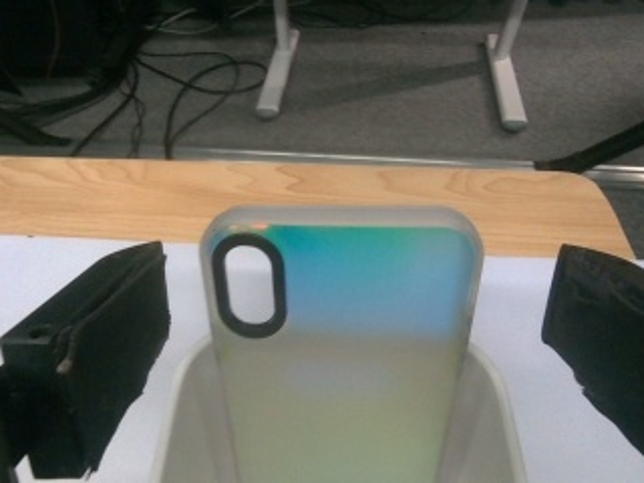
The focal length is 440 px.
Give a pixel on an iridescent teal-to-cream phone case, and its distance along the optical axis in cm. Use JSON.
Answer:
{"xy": [343, 343], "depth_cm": 12.5}

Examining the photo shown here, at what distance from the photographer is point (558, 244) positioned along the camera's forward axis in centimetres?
30.3

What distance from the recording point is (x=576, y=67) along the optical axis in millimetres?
1523

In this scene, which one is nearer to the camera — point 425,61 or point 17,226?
point 17,226

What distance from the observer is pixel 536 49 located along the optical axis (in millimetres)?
1594

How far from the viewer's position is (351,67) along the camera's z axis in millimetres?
1534

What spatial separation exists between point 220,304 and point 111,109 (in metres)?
1.52

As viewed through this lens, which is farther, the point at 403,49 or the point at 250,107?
the point at 403,49

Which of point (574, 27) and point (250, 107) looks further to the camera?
point (574, 27)

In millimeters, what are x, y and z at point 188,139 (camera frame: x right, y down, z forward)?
(-410, -310, 1322)

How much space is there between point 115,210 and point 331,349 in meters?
0.26

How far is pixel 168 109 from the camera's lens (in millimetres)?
1408

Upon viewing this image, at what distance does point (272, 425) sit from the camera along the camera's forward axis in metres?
0.14

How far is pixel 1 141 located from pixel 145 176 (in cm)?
130.1

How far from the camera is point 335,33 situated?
1673 mm

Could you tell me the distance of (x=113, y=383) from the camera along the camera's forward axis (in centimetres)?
7.1

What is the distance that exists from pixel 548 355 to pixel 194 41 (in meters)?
1.75

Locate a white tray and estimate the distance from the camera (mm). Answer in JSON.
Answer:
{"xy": [494, 403], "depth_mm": 127}

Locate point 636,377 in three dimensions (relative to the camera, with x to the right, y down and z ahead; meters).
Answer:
(0.052, 0.022, 0.073)
